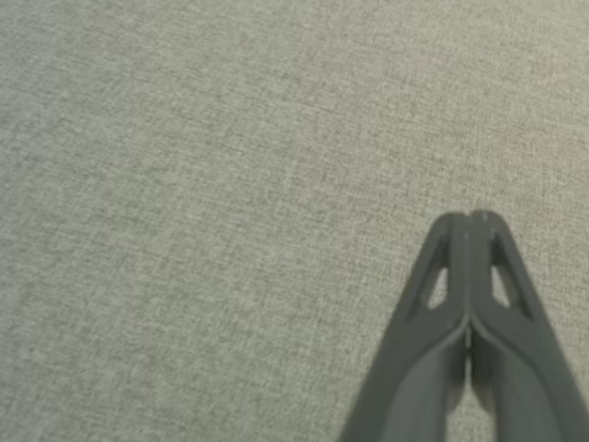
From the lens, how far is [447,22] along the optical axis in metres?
0.256

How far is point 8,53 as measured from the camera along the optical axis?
222 mm

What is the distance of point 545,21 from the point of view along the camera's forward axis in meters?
0.268

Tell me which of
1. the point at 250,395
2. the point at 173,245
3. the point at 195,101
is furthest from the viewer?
the point at 195,101

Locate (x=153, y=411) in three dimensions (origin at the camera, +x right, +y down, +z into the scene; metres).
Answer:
(-0.031, 0.044, 0.152)

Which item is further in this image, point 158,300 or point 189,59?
point 189,59

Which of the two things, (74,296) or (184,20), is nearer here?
(74,296)

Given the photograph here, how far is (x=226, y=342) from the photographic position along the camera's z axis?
0.529 ft

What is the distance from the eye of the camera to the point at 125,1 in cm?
24.5

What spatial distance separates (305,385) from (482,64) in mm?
154

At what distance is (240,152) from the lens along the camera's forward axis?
19.8 cm

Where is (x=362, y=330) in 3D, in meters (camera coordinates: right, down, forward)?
(0.019, 0.029, 0.163)

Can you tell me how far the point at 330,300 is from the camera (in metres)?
0.168

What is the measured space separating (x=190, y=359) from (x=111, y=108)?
9.1cm

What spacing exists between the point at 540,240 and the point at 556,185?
0.088 ft

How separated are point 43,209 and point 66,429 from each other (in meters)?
0.062

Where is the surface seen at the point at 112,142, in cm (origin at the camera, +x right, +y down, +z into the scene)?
(-5.2, -2.4, 19.9)

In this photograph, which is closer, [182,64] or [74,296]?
[74,296]

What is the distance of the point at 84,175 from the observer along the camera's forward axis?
0.191m

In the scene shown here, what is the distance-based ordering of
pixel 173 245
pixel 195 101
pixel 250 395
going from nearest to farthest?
pixel 250 395 < pixel 173 245 < pixel 195 101

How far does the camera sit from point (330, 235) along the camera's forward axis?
0.180m

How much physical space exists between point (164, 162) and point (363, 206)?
6.1 cm

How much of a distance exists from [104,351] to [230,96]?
3.71 inches
